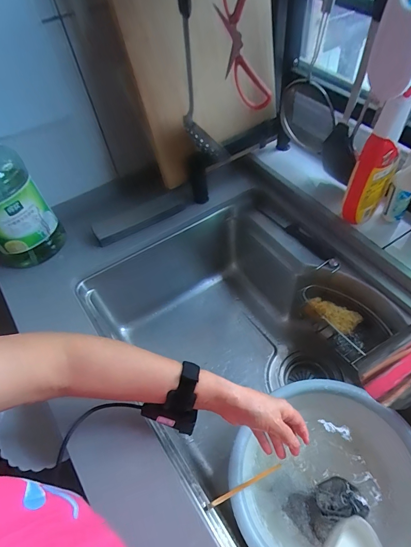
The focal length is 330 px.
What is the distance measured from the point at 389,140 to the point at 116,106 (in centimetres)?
51.7

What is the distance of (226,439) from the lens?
0.623m

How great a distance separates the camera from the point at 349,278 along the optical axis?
61.6 centimetres

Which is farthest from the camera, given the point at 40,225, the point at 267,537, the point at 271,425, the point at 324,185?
the point at 324,185

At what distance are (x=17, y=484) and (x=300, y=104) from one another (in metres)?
0.777

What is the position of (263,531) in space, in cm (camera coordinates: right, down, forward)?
(9.7, 43.5, 48.5)

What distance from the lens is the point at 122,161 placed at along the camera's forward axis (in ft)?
3.217

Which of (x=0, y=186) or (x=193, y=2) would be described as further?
(x=0, y=186)

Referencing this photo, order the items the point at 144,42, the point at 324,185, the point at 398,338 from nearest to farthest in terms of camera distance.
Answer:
the point at 398,338
the point at 144,42
the point at 324,185

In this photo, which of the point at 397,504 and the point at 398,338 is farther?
the point at 397,504

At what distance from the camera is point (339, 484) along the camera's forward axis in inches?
20.29

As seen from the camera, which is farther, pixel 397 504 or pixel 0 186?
pixel 0 186

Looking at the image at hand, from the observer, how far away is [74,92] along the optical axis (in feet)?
2.083

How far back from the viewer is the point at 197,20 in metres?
0.568

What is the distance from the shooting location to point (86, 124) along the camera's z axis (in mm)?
781

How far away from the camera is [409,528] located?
0.475 m

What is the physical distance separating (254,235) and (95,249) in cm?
36.4

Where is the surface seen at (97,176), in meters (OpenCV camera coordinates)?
(-0.304, -0.266, 1.017)

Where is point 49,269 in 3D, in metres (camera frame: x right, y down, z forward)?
(-0.322, 0.000, 0.716)

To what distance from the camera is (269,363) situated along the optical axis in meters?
0.726

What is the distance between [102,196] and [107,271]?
6.42 inches

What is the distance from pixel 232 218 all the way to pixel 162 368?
0.479 meters

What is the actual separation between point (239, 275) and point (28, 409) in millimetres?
556
